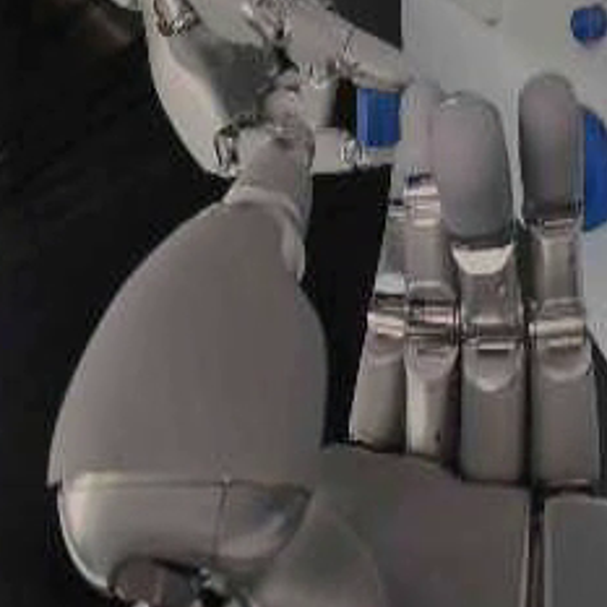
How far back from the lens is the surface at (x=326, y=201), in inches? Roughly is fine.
Approximately 32 inches.
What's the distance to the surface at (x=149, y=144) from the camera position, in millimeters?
Somewhere near 1141 millimeters.
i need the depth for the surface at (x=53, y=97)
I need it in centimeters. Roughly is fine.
Roughly 118 centimeters.
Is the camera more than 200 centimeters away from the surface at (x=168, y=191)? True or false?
false
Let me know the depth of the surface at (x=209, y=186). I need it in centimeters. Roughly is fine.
It's roughly 96 centimeters from the lens.
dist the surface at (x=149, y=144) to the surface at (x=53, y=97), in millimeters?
I'd say 554 millimeters.
